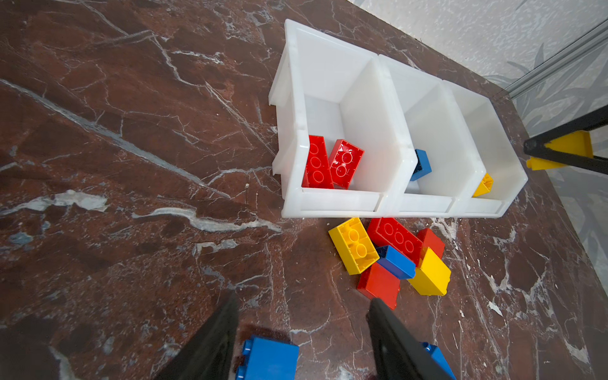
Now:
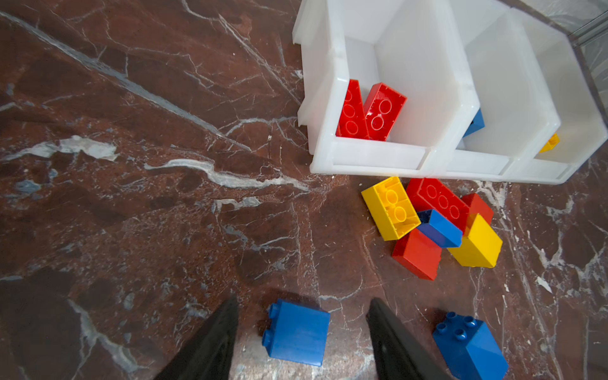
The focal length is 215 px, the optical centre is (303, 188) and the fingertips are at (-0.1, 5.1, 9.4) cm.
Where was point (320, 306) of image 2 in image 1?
[291, 340]
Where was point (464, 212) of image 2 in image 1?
[418, 246]
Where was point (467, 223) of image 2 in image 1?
[420, 256]
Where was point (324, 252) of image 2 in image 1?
[295, 288]
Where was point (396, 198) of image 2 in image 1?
[357, 236]
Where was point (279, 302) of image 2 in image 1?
[252, 338]
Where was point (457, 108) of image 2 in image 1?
[400, 163]
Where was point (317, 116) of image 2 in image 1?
[287, 169]
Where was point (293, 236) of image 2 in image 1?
[267, 274]
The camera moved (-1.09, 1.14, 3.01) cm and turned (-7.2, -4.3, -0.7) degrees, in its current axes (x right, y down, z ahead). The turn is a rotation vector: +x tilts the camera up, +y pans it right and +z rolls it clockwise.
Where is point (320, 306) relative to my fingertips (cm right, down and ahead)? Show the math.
Match in image 1: (291, 340)
Lens distortion: small
Corrected for the turn = (291, 340) rotated by (7.2, 4.3, 0.7) degrees = (306, 302)
Shift in x = 306 - 320 = -14 px
Pixels from centre = 306 - 303 = 3 px
Depth = (focal length * move right - pixels from centre * move ahead) / shift = (215 * (-1.09) - 3 * 3.01) / (-14) = (-234.35 - 9.03) / (-14) = -243.38 / (-14) = 17.4 cm
Right of the camera ≈ 1.4 cm
Down from the camera ≈ 8.9 cm
From the fingertips = (right, down, depth) - fingertips = (1.4, 8.9, 17.4) - (-0.1, 5.1, 9.4) = (1.5, 3.8, 8.0) cm
Would the fingertips close on that exact spot? no
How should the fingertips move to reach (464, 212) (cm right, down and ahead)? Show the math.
Match in image 1: (418, 246)
Lens distortion: small
Corrected for the turn = (418, 246) rotated by (7.2, 4.3, 0.7) degrees = (436, 221)
Shift in x = 436 - 464 = -28 px
Pixels from centre = 436 - 303 = 133 px
Depth = (focal length * move right - pixels from centre * move ahead) / shift = (215 * (-1.09) - 133 * 3.01) / (-28) = (-234.35 - 400.33) / (-28) = -634.68 / (-28) = 22.7 cm
Right of the camera ≈ 17.2 cm
Down from the camera ≈ 2.3 cm
From the fingertips = (right, down, depth) - fingertips = (17.2, 2.3, 22.7) - (-0.1, 5.1, 9.4) = (17.3, -2.8, 13.3) cm
Would the fingertips close on that exact spot? no
